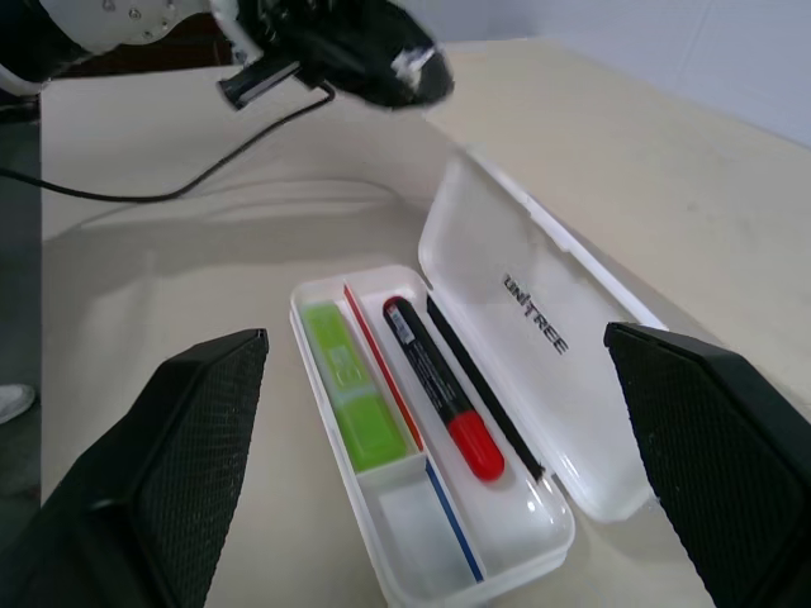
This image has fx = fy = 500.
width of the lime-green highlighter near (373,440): 0.024 m.
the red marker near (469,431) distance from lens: 0.242 m.
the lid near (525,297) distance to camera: 0.252 m.
